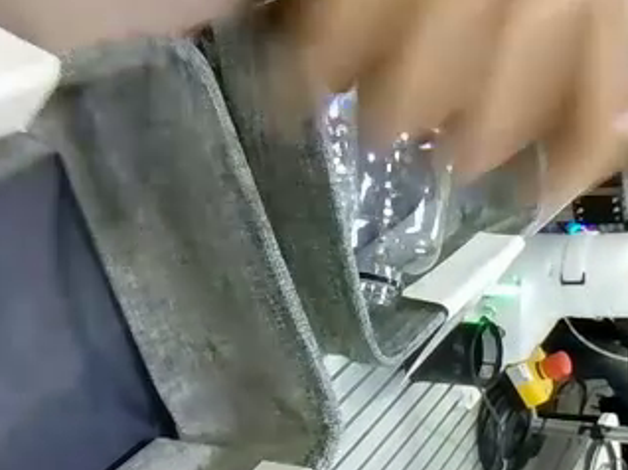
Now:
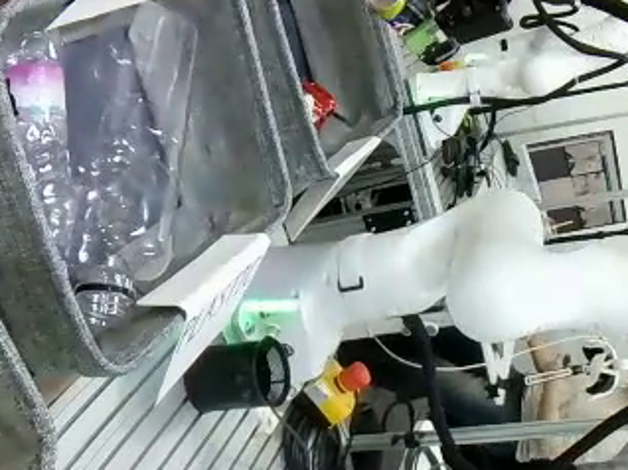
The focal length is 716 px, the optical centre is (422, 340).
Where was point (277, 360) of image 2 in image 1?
[491, 342]
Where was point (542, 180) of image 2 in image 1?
out of view
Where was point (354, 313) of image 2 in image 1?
[571, 307]
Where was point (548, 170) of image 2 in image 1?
out of view
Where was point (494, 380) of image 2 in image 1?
out of view
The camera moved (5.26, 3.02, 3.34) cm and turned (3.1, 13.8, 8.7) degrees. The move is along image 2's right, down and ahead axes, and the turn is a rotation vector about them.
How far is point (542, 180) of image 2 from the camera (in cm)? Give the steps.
Same point in image 1: out of view, so can't triangulate
Depth ≈ 262.0 cm
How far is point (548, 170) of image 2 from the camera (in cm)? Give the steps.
Same point in image 1: out of view, so can't triangulate
Depth ≈ 259.7 cm
